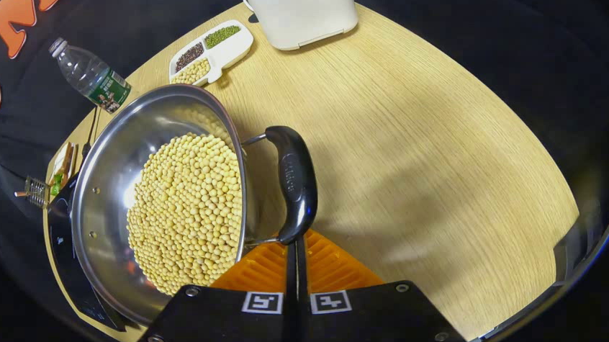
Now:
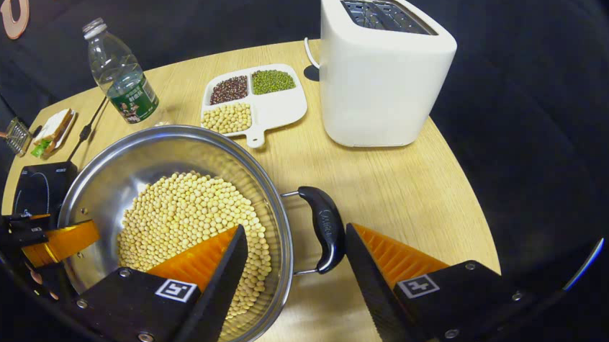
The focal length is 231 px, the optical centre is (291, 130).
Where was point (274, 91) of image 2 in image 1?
[224, 39]
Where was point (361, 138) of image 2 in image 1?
[302, 36]
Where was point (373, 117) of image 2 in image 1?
[299, 13]
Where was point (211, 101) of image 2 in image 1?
[176, 70]
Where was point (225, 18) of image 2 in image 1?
[169, 9]
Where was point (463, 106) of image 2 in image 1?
[424, 10]
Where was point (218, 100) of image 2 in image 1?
[181, 67]
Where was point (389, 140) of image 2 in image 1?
[330, 29]
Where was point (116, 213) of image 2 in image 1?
[120, 189]
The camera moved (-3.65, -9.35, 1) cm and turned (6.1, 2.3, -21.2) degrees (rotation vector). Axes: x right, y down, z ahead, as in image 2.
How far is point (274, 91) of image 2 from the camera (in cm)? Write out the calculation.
In image 1: (224, 39)
Lens distortion: too large to triangulate
Depth ≈ 34.8 cm
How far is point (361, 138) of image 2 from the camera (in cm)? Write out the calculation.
In image 1: (302, 36)
Lens distortion: too large to triangulate
Depth ≈ 25.0 cm
